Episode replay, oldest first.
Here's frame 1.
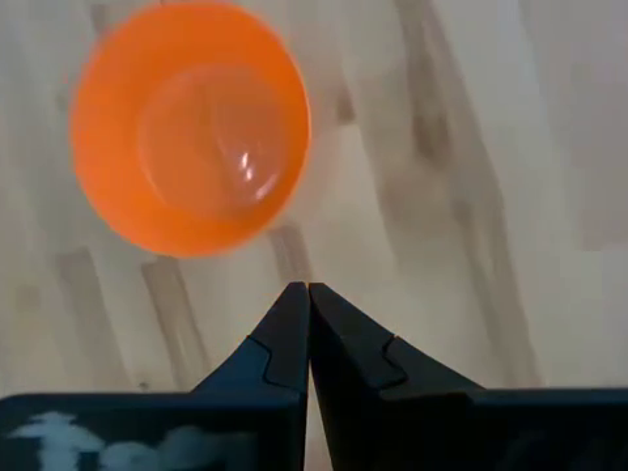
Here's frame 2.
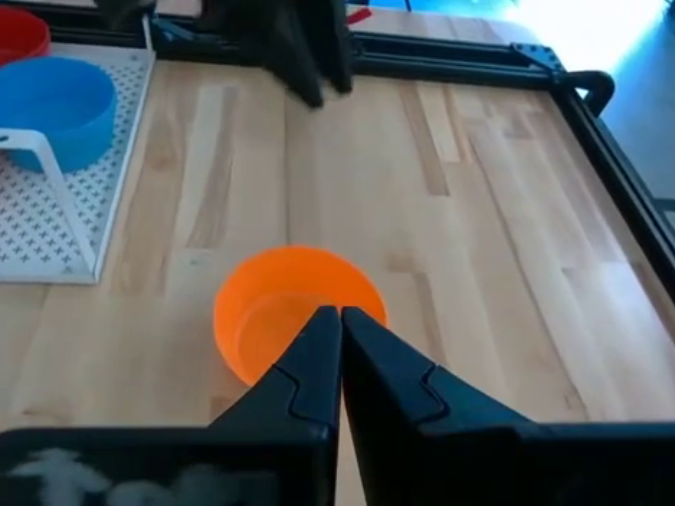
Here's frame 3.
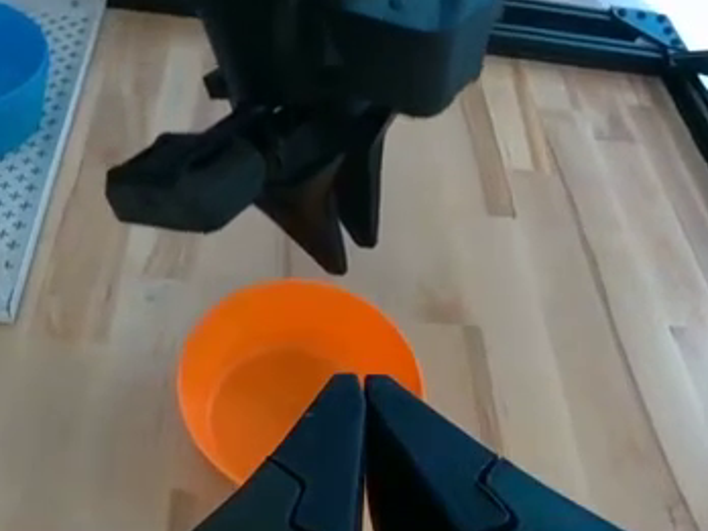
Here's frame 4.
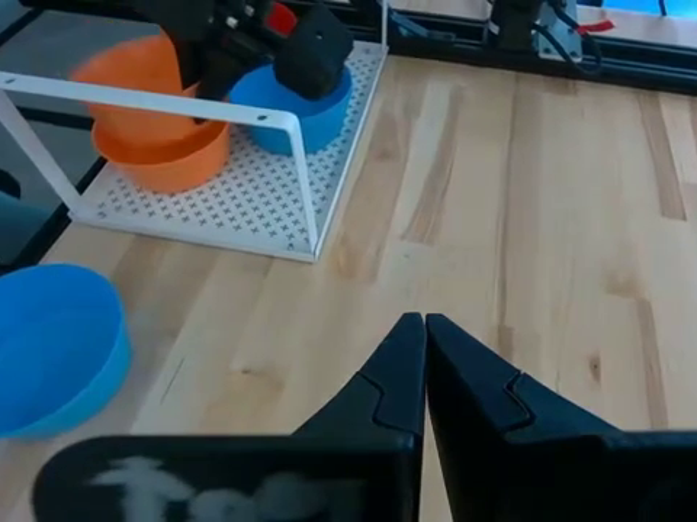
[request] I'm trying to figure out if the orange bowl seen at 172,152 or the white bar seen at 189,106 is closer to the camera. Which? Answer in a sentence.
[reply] Of the orange bowl seen at 172,152 and the white bar seen at 189,106, the lower depth value goes to the white bar.
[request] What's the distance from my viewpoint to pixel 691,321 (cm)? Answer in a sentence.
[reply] In camera coordinates, pixel 691,321 has a depth of 35 cm.
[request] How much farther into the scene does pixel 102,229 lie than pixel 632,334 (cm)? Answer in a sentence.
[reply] Along the optical axis, pixel 102,229 is offset behind pixel 632,334 by 8 cm.
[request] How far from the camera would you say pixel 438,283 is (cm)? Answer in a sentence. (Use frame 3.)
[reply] Relative to the camera, pixel 438,283 sits at a depth of 43 cm.
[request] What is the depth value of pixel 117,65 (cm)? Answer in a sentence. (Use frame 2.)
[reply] Relative to the camera, pixel 117,65 sits at a depth of 52 cm.
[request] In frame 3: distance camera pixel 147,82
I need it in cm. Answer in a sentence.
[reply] The distance between the lens and pixel 147,82 is 50 cm.
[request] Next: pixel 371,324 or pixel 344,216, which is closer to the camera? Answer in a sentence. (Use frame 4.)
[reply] Looking at pixel 371,324 and pixel 344,216, what sits nearer the lens is pixel 371,324.
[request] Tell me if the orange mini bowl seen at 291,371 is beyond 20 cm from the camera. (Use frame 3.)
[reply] Yes
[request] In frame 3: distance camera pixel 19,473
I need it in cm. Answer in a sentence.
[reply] Pixel 19,473 lies at roughly 30 cm from the camera.
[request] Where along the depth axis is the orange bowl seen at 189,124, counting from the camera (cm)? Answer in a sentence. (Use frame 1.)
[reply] The picture puts the orange bowl seen at 189,124 at a depth of 23 cm.
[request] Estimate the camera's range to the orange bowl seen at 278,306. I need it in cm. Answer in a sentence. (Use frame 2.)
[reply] The camera sees the orange bowl seen at 278,306 at a depth of 36 cm.
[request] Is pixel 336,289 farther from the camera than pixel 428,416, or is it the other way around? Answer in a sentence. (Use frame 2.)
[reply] Out of pixel 336,289 and pixel 428,416, the one further from the camera is pixel 336,289.
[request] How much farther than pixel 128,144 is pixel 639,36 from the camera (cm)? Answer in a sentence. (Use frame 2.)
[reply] From the camera, pixel 639,36 is more distant than pixel 128,144 by 247 cm.
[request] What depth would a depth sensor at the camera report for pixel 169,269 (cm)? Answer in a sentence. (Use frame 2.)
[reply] The distance from the camera to pixel 169,269 is 37 cm.
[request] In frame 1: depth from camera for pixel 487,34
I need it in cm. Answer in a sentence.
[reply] Looking through the camera, pixel 487,34 is about 22 cm away.
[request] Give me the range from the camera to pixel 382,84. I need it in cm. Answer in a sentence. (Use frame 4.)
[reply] Seen from the camera, pixel 382,84 lies at a depth of 54 cm.
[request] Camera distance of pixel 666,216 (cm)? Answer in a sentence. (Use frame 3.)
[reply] The camera is separated from pixel 666,216 by 52 cm.
